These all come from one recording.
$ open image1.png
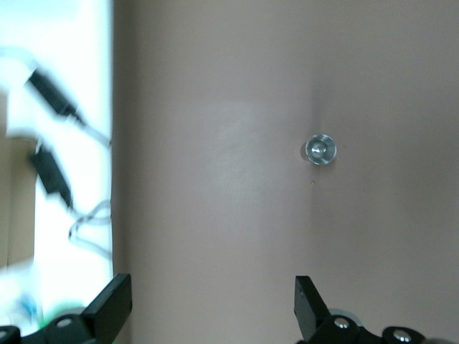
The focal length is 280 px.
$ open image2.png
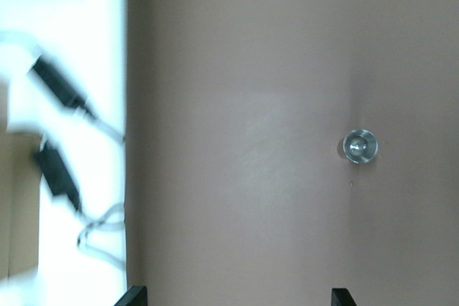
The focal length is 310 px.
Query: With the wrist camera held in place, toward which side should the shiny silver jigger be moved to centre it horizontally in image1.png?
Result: Left
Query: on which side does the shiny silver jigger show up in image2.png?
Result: Right
